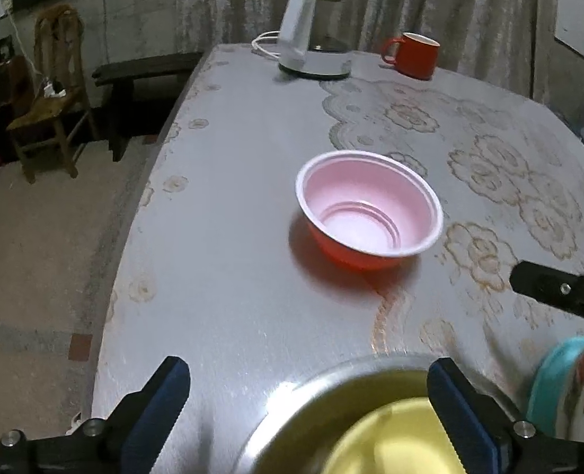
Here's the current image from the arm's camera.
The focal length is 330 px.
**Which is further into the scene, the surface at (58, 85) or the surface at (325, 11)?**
the surface at (58, 85)

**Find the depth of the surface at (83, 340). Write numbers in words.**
ninety-eight centimetres

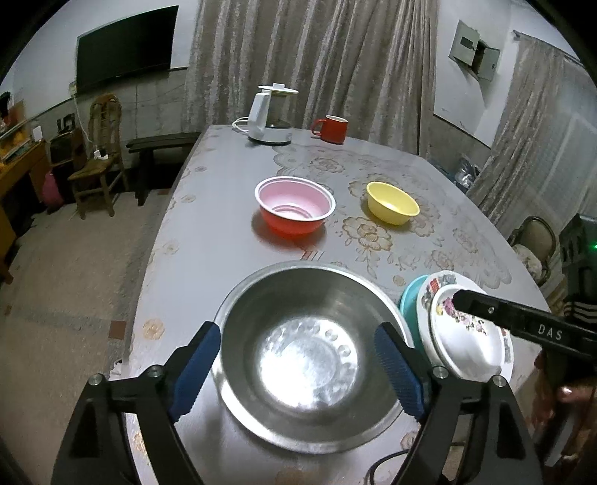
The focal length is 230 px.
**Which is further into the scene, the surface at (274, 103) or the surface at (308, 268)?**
the surface at (274, 103)

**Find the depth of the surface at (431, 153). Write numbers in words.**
two hundred eleven centimetres

